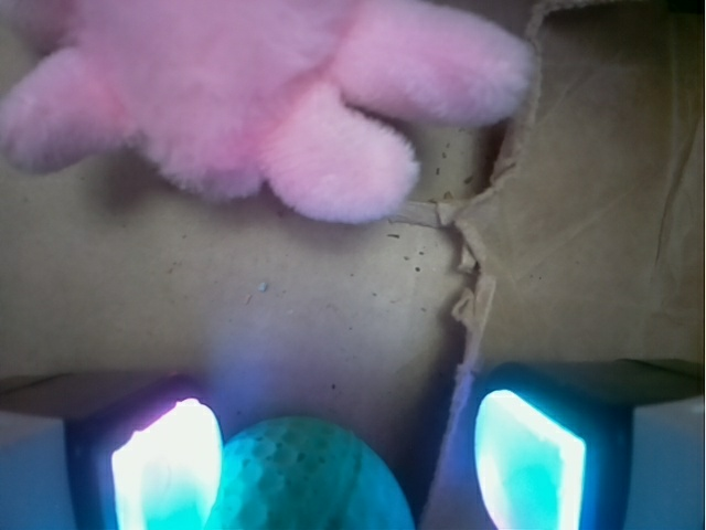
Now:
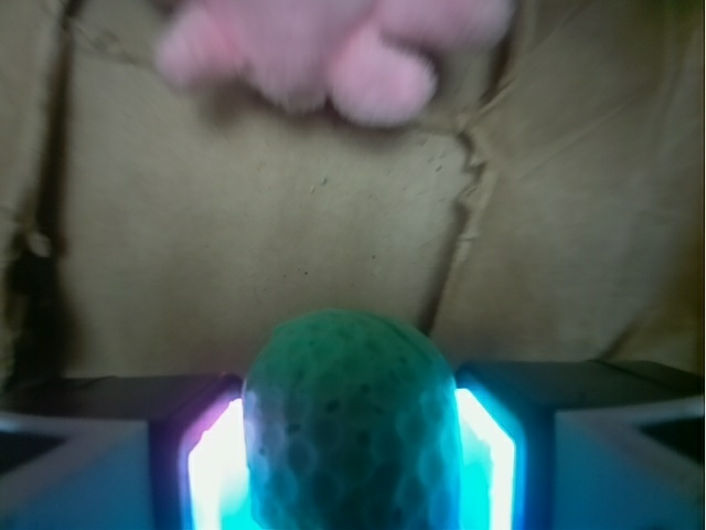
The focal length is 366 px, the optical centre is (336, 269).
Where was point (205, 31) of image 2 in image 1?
moved
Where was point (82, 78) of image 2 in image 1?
out of view
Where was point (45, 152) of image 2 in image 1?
out of view
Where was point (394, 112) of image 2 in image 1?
moved
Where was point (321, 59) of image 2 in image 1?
moved
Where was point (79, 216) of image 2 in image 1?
out of view
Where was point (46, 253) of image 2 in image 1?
out of view
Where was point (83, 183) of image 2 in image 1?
out of view
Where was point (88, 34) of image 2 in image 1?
out of view
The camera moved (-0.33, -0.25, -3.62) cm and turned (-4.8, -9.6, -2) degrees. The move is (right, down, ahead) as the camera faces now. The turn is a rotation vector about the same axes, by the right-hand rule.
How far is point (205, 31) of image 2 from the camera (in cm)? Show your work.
Match in image 1: it moved, so can't triangulate
Estimated depth ≈ 6.4 cm
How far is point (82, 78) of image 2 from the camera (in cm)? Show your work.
Match in image 1: out of view, so can't triangulate
Estimated depth ≈ 8.2 cm
